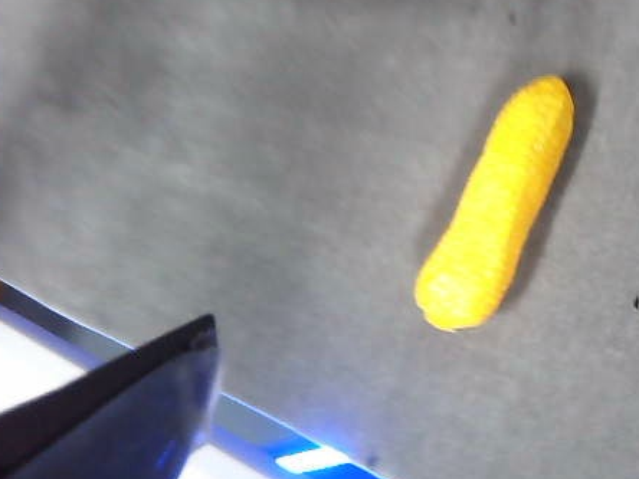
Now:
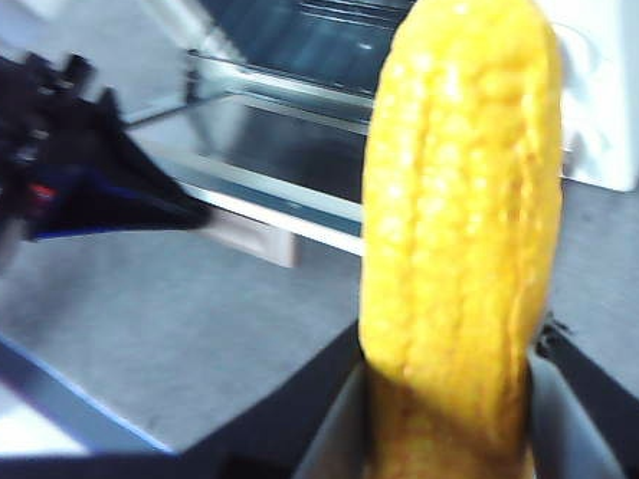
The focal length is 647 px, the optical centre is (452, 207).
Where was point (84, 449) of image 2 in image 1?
[65, 359]
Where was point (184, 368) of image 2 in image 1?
[130, 268]
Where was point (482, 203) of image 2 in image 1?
moved
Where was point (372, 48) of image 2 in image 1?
out of view
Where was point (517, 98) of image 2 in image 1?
moved
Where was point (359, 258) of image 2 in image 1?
[269, 119]
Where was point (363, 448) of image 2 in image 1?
on the gripper
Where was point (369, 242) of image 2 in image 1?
moved
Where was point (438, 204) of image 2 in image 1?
moved
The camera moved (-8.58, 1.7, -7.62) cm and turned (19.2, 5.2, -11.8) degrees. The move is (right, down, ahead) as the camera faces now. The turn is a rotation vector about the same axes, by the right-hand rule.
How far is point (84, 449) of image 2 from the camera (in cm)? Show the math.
Match in image 1: (65, 359)
Lens distortion: small
Without the rotation = (65, 359) rotated by (-19.2, -5.2, 11.8) degrees = (-132, 523)
Disparity in x = -132 − 84 = -216 px
Pixels from centre = -132 − 452 = -584 px
Depth = (focal length × move right − pixels from centre × move ahead) / disparity = (647 × (-8.58) − (-584) × (-7.62)) / (-216) = (-5551.26 − 4450.08) / (-216) = -10001.34 / (-216) = 46.3 cm
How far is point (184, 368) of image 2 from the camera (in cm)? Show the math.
Match in image 1: (130, 268)
Lens distortion: small
Without the rotation = (130, 268) rotated by (-19.2, -5.2, 11.8) degrees = (-7, 425)
Disparity in x = -7 − 184 = -191 px
Pixels from centre = -7 − 452 = -459 px
Depth = (focal length × move right − pixels from centre × move ahead) / disparity = (647 × (-8.58) − (-459) × (-7.62)) / (-191) = (-5551.26 − 3497.58) / (-191) = -9048.84 / (-191) = 47.4 cm
